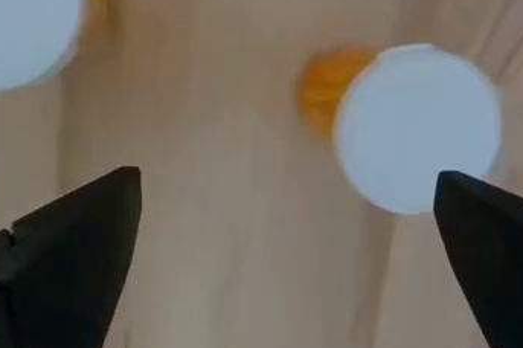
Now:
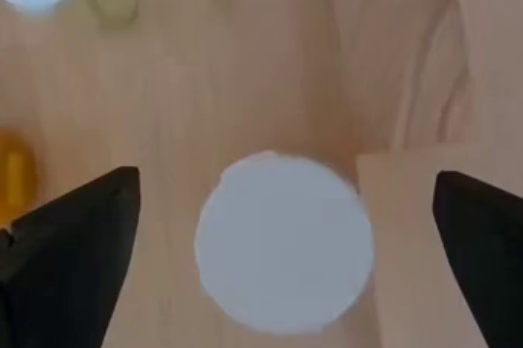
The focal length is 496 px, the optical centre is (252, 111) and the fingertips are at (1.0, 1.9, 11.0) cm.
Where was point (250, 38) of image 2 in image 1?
out of view
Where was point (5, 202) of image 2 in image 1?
[94, 33]
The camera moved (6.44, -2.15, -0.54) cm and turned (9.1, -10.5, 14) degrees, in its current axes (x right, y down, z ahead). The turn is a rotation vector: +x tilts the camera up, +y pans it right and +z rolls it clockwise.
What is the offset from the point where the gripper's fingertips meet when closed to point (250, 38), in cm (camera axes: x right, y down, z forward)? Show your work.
In image 1: out of view, so can't triangulate
Depth ~ 19.4 cm
Right of the camera = (x - centre x) * depth / focal length = (250 - 252) * 19.4 / 496 = -0.1 cm
Down from the camera = (y - centre y) * depth / focal length = (38 - 111) * 19.4 / 496 = -2.9 cm
Offset = (right, down, depth) - fingertips = (-0.1, -2.9, 19.4) - (1.0, 1.9, 11.0) = (-1.1, -4.8, 8.4) cm
If I closed now, would that point be between the fingertips? no
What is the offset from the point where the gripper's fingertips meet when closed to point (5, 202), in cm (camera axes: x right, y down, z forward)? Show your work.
In image 1: (94, 33)
Lens distortion: small
With the camera's turn undone = (94, 33) rotated by (-9.1, 10.5, -14) degrees = (186, 141)
Shift in x = 186 - 5 = 181 px
Pixels from centre = 186 - 252 = -66 px
Depth = (focal length * move right - pixels from centre * move ahead) / shift = (496 * 6.44 - (-66) * (-0.54)) / 181 = (3194.24 - 35.64) / 181 = 3158.6 / 181 = 17.5 cm
Right of the camera = (x - centre x) * depth / focal length = (5 - 252) * 17.5 / 496 = -8.7 cm
Down from the camera = (y - centre y) * depth / focal length = (202 - 111) * 17.5 / 496 = 3.2 cm
Offset = (right, down, depth) - fingertips = (-8.7, 3.2, 17.5) - (1.0, 1.9, 11.0) = (-9.7, 1.3, 6.5) cm
If I closed now, would that point be between the fingertips? no
